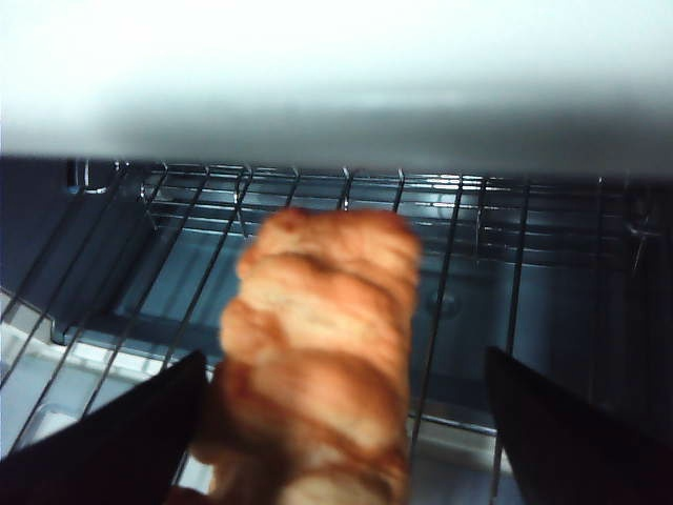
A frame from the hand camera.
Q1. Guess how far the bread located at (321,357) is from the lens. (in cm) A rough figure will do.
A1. 11

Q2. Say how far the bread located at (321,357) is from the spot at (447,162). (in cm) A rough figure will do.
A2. 7

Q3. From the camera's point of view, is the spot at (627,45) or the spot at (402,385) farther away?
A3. spot at (402,385)

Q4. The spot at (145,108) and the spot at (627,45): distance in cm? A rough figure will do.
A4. 6

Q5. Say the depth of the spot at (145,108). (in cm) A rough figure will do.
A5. 6

